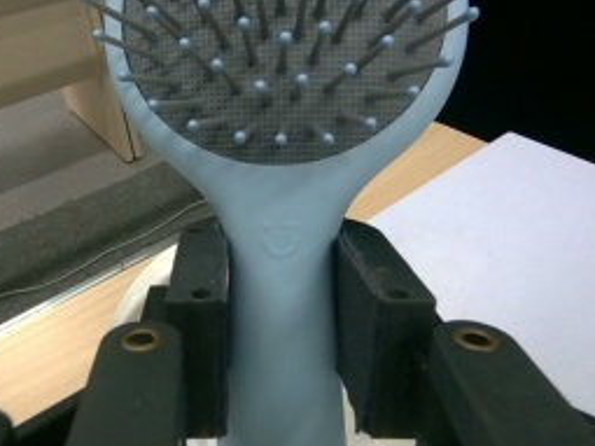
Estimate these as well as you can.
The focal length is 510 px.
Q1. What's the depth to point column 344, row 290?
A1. About 9.4 centimeters

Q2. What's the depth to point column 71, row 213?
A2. About 150.9 centimeters

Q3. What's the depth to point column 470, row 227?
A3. About 41.3 centimeters

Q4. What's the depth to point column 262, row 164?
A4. About 9.4 centimeters

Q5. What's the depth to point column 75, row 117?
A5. About 196.4 centimeters

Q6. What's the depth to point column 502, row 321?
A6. About 34.4 centimeters

